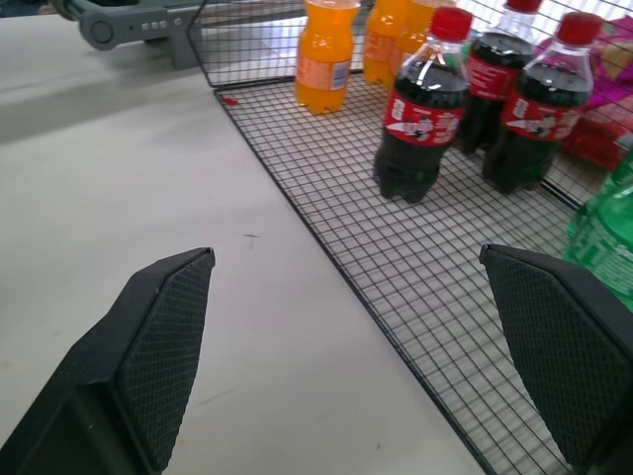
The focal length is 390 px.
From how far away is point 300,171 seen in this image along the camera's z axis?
14.99 inches

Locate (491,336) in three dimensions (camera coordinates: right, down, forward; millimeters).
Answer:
(126, 71, 275)

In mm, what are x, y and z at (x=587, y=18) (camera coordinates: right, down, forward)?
(206, -165, 291)

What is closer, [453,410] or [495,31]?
[453,410]

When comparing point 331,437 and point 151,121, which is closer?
point 331,437

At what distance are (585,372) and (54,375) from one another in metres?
0.085

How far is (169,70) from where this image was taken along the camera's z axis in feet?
1.604

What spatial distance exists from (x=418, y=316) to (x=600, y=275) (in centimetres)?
11.3

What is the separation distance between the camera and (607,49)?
0.417 meters

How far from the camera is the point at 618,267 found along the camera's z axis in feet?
0.706

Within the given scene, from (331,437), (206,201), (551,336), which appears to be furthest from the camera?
(206,201)

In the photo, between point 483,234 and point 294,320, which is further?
point 483,234

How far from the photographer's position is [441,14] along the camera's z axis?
274 mm

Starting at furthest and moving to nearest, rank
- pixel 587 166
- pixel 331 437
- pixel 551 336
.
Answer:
pixel 587 166 → pixel 331 437 → pixel 551 336

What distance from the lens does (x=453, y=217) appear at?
1.180 feet

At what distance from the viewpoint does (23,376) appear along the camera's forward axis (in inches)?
8.63

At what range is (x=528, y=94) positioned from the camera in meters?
0.320

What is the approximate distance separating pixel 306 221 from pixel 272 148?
0.365ft

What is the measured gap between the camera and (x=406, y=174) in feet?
1.110

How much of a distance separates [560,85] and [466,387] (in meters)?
0.248

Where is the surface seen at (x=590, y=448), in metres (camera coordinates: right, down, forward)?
(0.046, 0.035, 0.064)

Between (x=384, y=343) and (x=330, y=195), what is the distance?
0.152m

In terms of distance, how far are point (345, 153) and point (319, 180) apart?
0.057 meters
